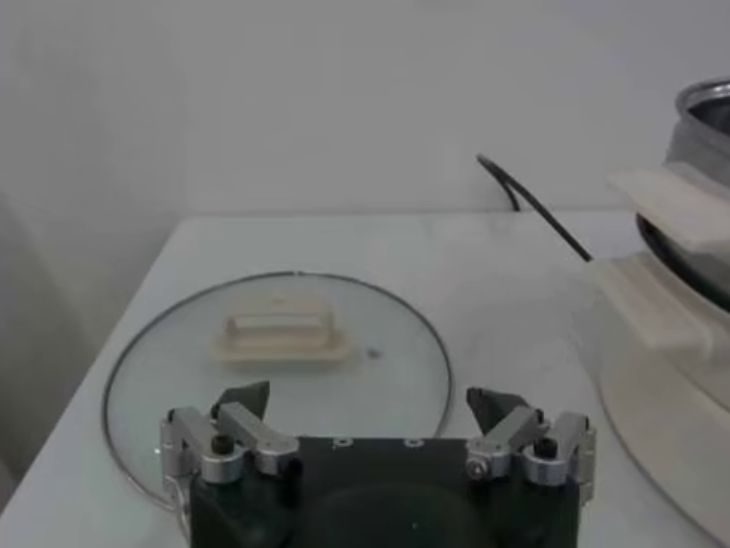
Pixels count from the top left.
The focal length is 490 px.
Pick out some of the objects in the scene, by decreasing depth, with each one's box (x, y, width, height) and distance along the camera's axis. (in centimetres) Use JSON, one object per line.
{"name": "black power cord", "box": [477, 155, 116, 107], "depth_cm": 62.9}
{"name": "glass pot lid", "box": [101, 273, 352, 235], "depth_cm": 37.7}

